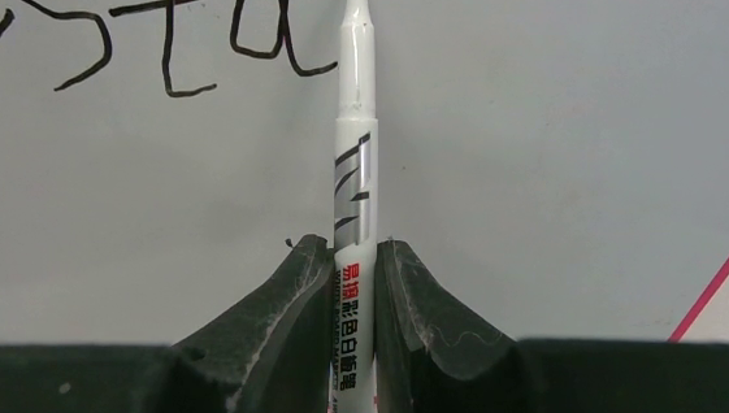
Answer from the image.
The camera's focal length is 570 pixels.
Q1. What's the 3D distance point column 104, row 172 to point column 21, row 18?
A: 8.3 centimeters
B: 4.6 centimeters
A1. B

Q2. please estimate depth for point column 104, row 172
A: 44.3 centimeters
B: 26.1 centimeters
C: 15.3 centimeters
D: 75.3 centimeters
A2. C

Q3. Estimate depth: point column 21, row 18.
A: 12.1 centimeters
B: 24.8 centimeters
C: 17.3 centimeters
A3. A

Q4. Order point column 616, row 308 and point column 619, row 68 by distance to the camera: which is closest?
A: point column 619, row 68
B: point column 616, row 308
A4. A

